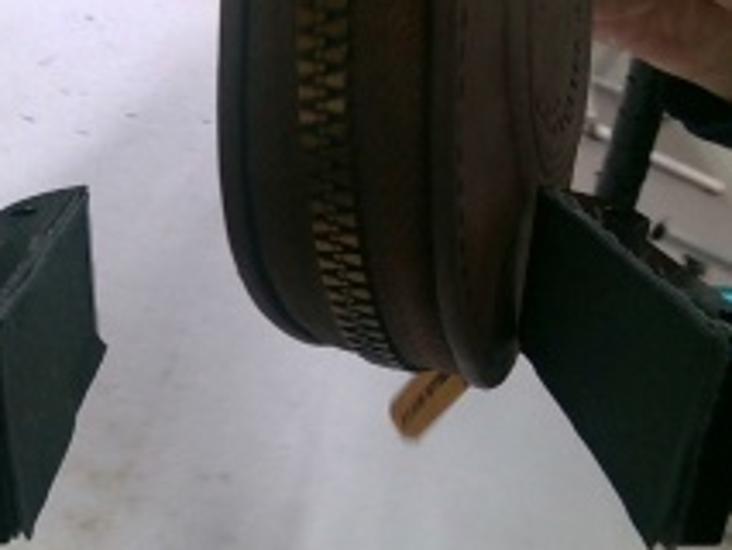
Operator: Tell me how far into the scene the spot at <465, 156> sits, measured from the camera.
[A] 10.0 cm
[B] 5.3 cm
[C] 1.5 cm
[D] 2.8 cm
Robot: [A] 10.0 cm
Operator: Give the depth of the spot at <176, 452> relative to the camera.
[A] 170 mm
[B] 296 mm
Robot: [A] 170 mm
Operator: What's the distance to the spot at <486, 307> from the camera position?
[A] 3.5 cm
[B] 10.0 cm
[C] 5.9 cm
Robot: [B] 10.0 cm
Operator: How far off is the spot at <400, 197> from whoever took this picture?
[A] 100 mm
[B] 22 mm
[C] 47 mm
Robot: [A] 100 mm
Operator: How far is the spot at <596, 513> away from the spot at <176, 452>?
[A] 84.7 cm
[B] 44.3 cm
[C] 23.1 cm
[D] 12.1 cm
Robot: [D] 12.1 cm
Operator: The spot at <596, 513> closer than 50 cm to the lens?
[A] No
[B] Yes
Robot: [B] Yes
